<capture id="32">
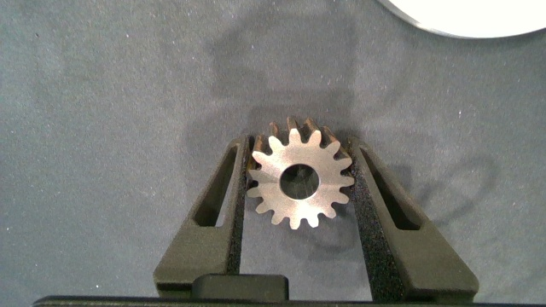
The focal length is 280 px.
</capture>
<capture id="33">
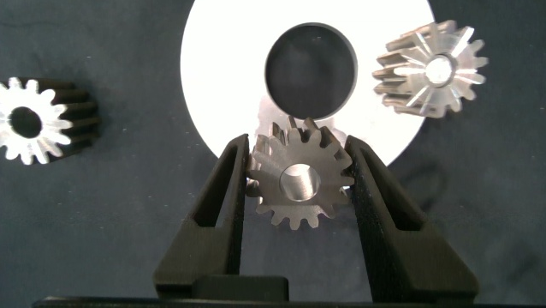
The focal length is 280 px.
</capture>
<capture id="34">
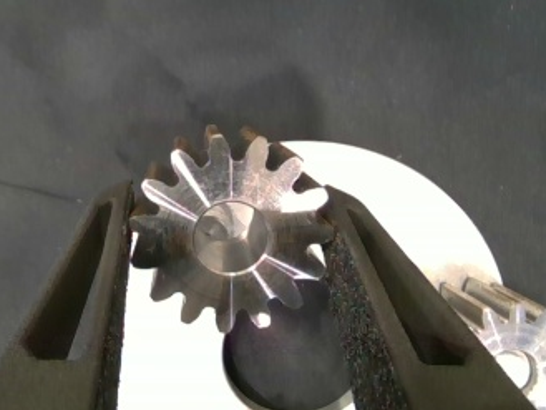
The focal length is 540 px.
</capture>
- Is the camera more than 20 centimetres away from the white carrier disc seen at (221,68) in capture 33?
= no
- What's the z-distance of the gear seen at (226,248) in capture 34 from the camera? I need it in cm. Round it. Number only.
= 11
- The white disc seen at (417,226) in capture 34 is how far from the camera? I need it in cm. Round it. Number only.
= 18
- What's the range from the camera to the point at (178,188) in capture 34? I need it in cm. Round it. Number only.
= 11
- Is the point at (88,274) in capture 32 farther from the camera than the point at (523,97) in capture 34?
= no
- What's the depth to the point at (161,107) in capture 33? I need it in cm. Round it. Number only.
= 15
